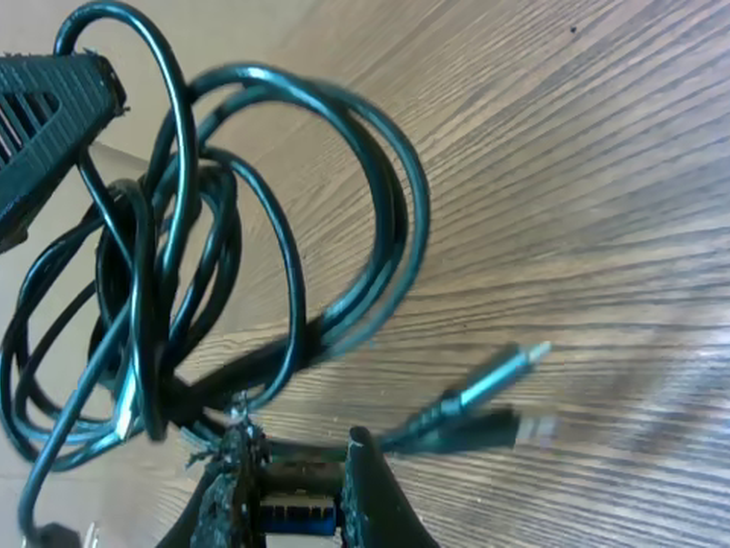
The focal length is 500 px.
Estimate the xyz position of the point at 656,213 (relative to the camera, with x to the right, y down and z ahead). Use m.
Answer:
(0.119, -0.025, 0.215)

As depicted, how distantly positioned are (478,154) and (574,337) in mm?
126

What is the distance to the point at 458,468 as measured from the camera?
0.263 m

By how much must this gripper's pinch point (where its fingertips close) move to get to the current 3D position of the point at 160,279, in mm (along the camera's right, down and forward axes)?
(-47, -33, 38)

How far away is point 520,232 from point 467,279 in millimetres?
40

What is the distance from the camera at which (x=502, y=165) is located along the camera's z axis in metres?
0.287

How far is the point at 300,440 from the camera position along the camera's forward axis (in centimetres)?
38.4

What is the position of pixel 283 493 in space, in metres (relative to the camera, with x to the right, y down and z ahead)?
(-0.013, 0.036, 0.080)

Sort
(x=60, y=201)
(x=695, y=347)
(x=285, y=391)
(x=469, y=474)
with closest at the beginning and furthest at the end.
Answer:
(x=695, y=347), (x=469, y=474), (x=285, y=391), (x=60, y=201)

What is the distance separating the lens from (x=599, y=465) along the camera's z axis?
0.210 metres

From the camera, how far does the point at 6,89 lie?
0.418 ft

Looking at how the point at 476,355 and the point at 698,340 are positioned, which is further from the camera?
the point at 476,355

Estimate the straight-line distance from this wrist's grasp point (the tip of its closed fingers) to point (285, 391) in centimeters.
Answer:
33.9

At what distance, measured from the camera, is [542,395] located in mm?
237

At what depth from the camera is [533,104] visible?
279 millimetres

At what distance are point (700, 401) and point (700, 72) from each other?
0.132 metres

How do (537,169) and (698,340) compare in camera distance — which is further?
(537,169)

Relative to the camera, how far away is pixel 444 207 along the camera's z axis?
0.315 meters

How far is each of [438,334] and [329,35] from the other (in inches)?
14.43

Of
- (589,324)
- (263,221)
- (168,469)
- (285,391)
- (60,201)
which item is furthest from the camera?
(60,201)

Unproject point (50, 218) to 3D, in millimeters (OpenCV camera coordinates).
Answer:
(-594, -105, 878)

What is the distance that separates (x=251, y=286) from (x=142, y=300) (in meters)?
0.403

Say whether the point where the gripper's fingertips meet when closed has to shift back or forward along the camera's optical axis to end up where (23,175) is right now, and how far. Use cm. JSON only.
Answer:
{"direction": "forward", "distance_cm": 3.9}

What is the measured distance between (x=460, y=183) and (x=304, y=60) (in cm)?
32.9

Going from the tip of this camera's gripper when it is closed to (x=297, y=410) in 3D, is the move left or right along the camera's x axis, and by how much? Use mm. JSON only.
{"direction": "left", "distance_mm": 46}

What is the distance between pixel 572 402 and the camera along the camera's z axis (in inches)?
8.84

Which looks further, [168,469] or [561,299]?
[168,469]
